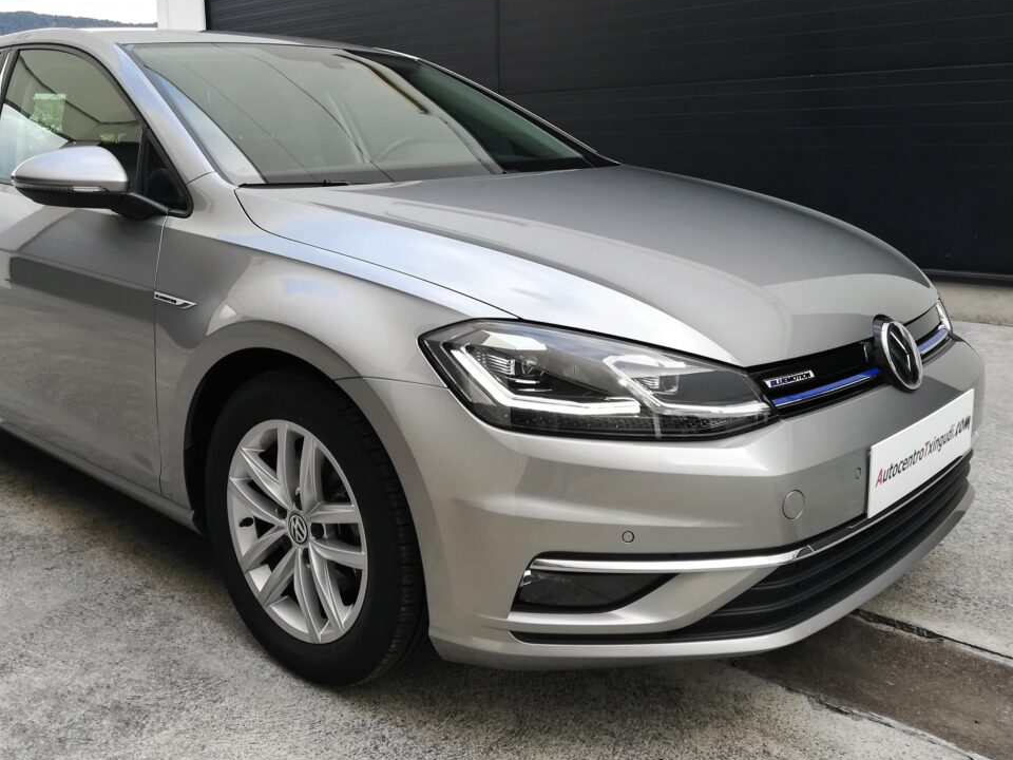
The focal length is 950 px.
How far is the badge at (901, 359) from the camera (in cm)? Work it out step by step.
Edges: (882, 317), (911, 392)
Actual span: about 15.8 cm
Span in the image = sqrt((911 - 882)^2 + (392 - 317)^2) = 80 px
Depth = focal length * actual span / span in the image = 950 * 15.8 / 80 = 187.6 cm
